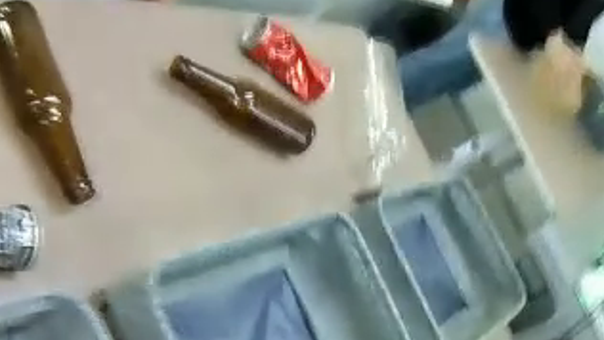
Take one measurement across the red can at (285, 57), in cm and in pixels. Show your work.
Actual size ~ 13.1 cm
Endpoints: (249, 27), (325, 90)
Size in pixels = sqrt((325 - 249)**2 + (90 - 27)**2) = 99 px
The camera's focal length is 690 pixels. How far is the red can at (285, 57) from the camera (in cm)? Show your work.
Distance from the camera = focal length * actual size / size in pixels = 690 * 13.1 / 99 = 91.3 cm
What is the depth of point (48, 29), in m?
0.624
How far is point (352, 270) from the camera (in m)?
0.720
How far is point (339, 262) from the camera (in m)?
0.721
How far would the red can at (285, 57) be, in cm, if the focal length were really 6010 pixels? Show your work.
Distance from the camera = focal length * actual size / size in pixels = 6010 * 13.1 / 99 = 795.3 cm
